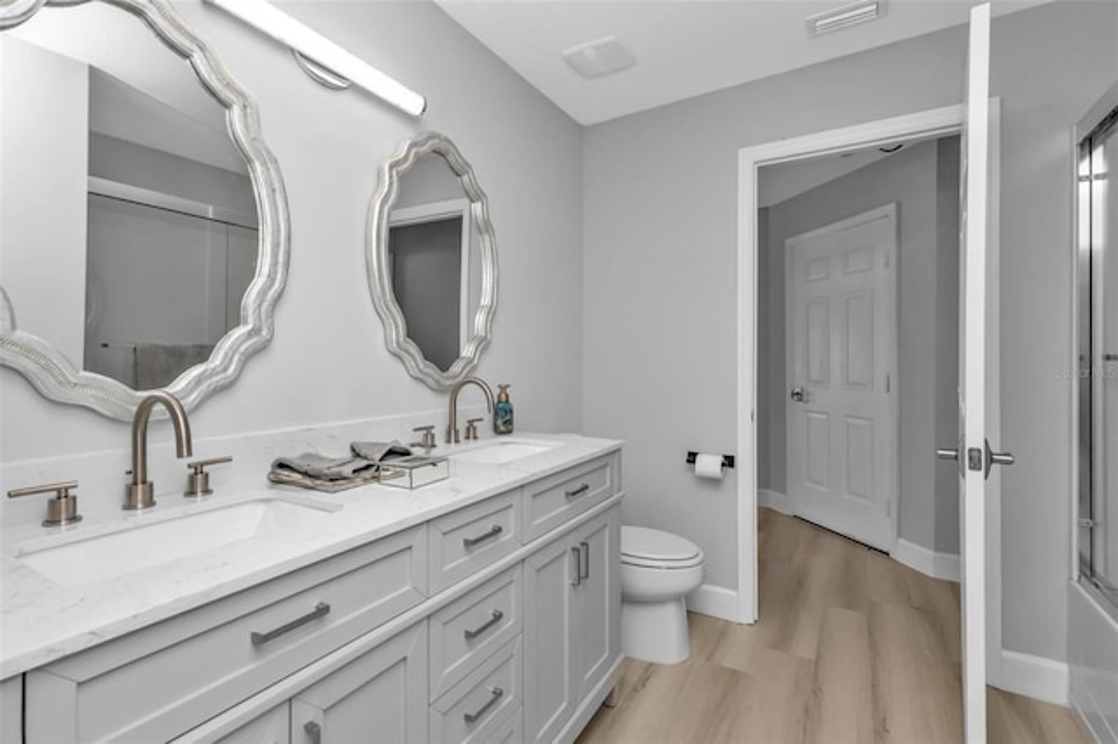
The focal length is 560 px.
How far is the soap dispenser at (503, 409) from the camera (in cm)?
216.6
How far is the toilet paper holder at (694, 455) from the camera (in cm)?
256.2
